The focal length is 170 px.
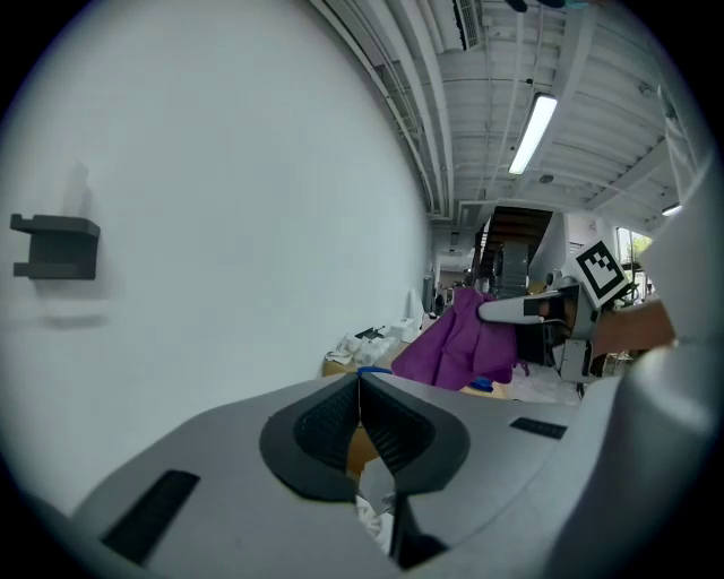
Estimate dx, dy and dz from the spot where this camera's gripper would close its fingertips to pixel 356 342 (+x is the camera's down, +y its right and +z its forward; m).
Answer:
(0.217, -0.026, 0.761)

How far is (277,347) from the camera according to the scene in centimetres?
52.7

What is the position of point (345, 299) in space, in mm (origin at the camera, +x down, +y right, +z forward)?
(44, -76, 871)

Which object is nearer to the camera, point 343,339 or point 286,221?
point 286,221

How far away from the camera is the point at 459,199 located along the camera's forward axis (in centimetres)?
263.0

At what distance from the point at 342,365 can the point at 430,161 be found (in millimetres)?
2391

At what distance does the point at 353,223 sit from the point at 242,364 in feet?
2.563

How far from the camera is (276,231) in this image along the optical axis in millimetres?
478

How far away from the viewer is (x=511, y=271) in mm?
2409

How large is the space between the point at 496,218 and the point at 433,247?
1.638 metres

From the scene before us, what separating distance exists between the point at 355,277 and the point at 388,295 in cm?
61.3

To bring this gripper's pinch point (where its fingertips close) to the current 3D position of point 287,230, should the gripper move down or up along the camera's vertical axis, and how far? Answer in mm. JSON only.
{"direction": "up", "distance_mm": 251}

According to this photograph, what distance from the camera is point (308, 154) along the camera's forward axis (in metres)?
0.521

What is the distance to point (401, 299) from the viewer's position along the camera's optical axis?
1.850 m

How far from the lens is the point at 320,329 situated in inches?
28.27

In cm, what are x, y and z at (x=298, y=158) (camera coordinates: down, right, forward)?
(-45.9, -21.6, 48.8)

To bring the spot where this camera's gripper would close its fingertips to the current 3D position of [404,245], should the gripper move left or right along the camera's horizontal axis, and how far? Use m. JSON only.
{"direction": "right", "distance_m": 0.465}

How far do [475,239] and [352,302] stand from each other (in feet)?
14.473

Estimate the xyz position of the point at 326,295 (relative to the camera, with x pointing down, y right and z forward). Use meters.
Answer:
(0.023, -0.148, 0.732)

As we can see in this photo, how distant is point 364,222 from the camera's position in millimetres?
961

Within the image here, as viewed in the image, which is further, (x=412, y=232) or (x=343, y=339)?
(x=412, y=232)

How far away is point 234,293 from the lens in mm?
389

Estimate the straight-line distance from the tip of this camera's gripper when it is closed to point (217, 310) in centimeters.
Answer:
43.5

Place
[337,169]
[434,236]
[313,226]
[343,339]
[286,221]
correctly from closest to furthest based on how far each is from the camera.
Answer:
1. [286,221]
2. [313,226]
3. [337,169]
4. [343,339]
5. [434,236]

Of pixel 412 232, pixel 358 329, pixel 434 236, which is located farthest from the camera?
pixel 434 236

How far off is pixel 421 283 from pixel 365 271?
89.95 inches

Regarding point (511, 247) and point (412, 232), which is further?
point (511, 247)
